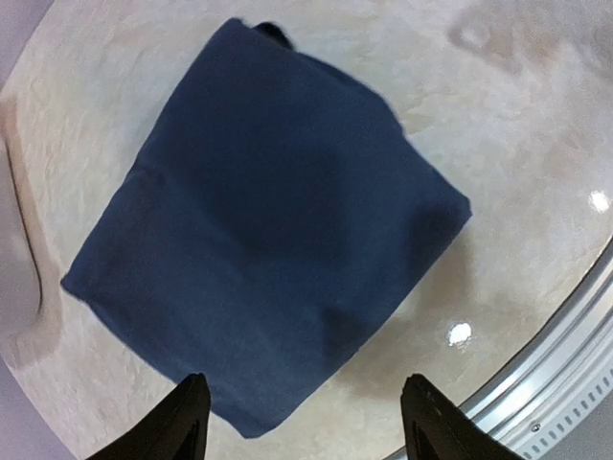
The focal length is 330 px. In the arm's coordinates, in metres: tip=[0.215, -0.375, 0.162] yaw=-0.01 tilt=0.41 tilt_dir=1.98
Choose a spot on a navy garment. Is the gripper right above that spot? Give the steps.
Navy garment: at (275, 218)
Where the gripper would land: (339, 291)
Gap right in the picture ≈ -0.043 m
Gap up in the picture ≈ 0.050 m
Picture right, in the arm's axes = (cos(yaw), sin(yaw)) = (cos(-0.01), sin(-0.01)) = (1.000, -0.010)
Picture up, in the arm's axes = (-sin(yaw), cos(yaw)) = (0.010, 1.000)
Move = gap right · picture right + gap up · picture up = -0.043 · (1.000, -0.010) + 0.050 · (0.010, 1.000) = (-0.042, 0.050) m
New position = tip + move = (0.215, -0.375) + (-0.042, 0.050) = (0.173, -0.325) m
Length of the move = √((-0.042)² + 0.050²) = 0.065 m
Lined up (within 0.02 m)? 0.065 ≥ 0.02, so no
